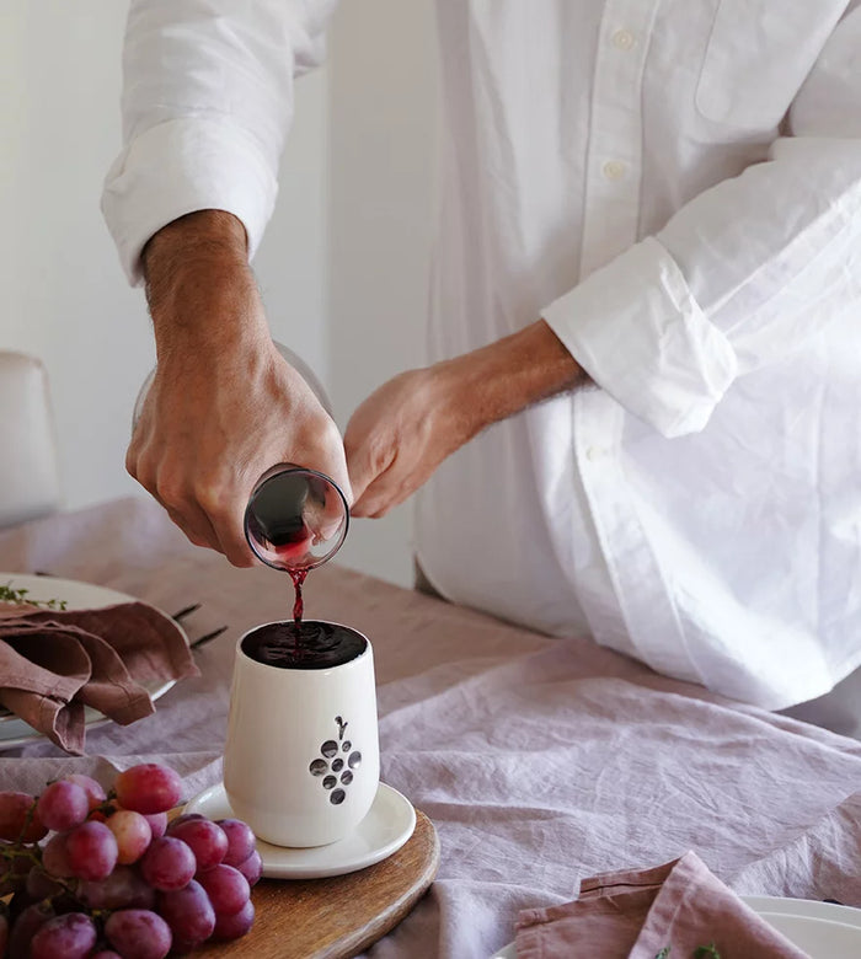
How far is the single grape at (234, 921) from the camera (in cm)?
61.6
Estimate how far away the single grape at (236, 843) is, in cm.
62.1
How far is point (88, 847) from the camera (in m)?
0.548
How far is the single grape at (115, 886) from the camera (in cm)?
56.3
